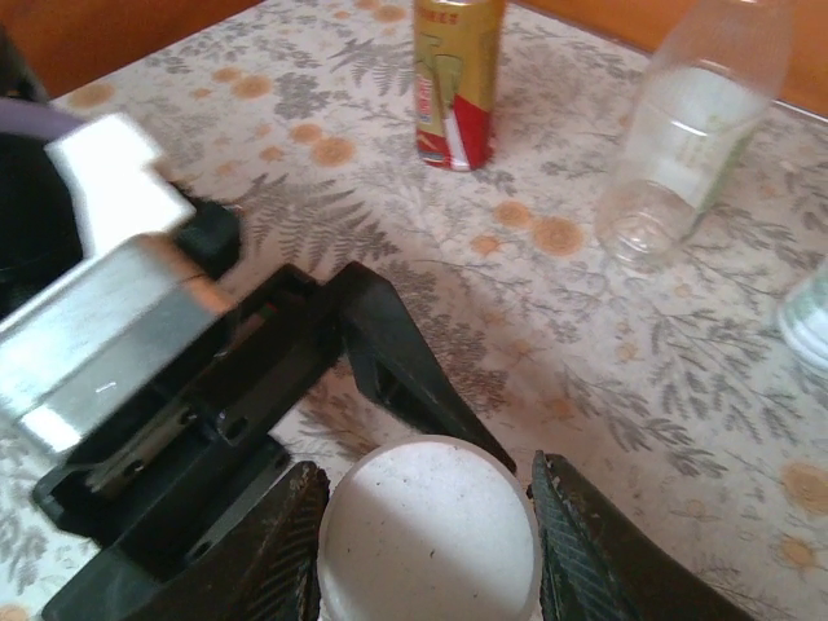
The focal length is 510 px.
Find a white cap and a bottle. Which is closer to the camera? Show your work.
White cap: at (430, 531), depth: about 8.8 cm
Bottle: at (714, 76), depth: about 25.3 cm
Depths: 8.8 < 25.3
Closer to the camera: white cap
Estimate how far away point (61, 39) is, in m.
0.560
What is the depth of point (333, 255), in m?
0.386
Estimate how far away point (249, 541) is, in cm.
6.4
